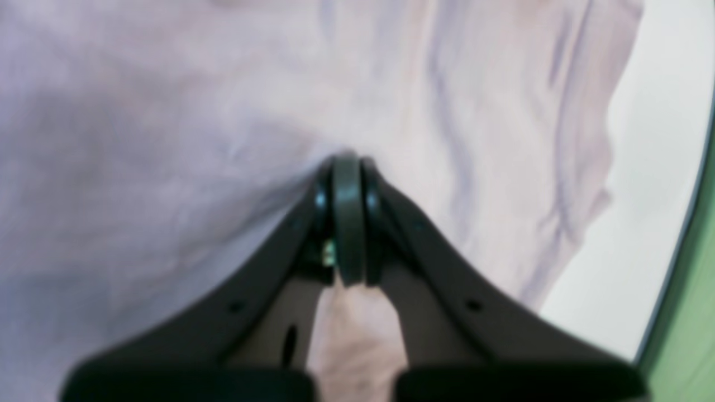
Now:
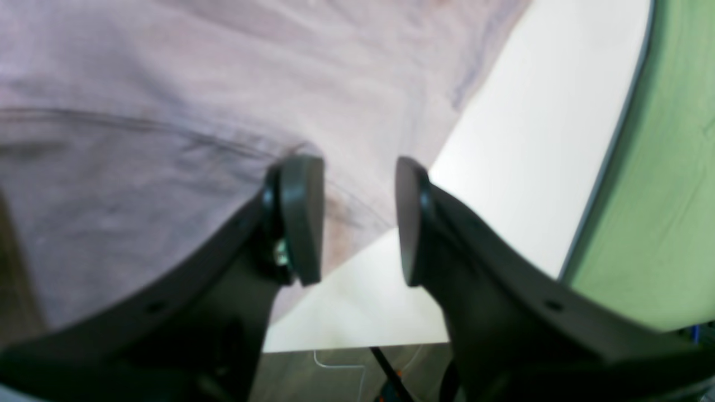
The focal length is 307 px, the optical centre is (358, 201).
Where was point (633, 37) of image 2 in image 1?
[683, 191]
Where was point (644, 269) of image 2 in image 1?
out of view
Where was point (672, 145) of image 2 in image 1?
out of view
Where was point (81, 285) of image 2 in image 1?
out of view
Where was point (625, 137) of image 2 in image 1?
[674, 293]
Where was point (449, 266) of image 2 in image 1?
on the gripper
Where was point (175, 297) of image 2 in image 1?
on the gripper
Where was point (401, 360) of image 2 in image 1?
out of view
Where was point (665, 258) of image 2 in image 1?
out of view
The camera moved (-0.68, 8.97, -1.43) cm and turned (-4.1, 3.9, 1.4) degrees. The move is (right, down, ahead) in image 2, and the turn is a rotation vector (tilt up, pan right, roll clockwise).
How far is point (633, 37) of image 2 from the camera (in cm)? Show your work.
Same point in image 1: (683, 191)
Lens distortion: small
Corrected for the turn = (683, 191) rotated by (4.1, -3.9, -1.4) degrees = (643, 163)
Parallax in y = 163 - 37 = 126 px
Pixels from centre = 163 - 201 = -38 px
Depth = (focal length × move down - pixels from centre × move ahead) / parallax = (307 × 8.97 - (-38) × (-1.43)) / 126 = (2753.79 - 54.34) / 126 = 2699.45 / 126 = 21.4 cm
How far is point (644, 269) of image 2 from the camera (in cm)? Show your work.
Same point in image 1: out of view, so can't triangulate
Estimated depth ≈ 29.7 cm
